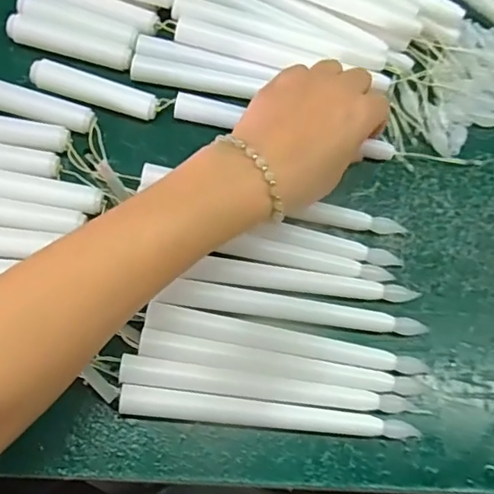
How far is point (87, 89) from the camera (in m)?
0.360
